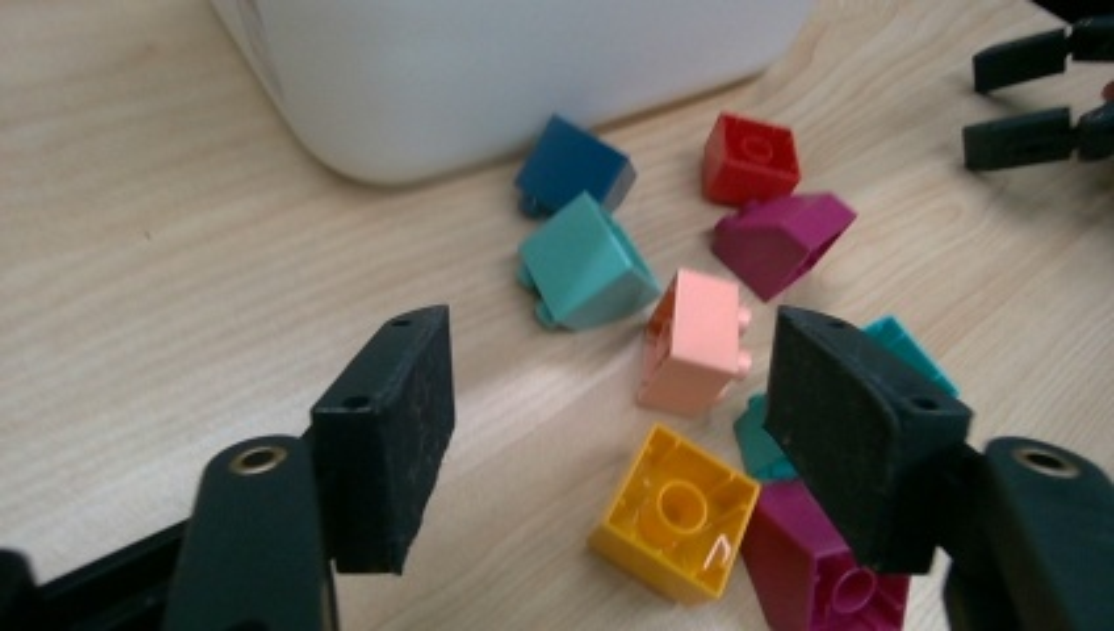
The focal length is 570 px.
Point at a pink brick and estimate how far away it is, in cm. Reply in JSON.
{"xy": [697, 340], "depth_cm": 15.6}
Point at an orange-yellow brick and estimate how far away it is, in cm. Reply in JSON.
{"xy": [676, 514], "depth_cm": 14.5}
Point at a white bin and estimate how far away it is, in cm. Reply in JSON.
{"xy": [526, 64], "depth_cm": 18.3}
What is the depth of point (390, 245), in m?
0.194
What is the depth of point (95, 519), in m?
0.134
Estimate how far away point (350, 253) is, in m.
0.189
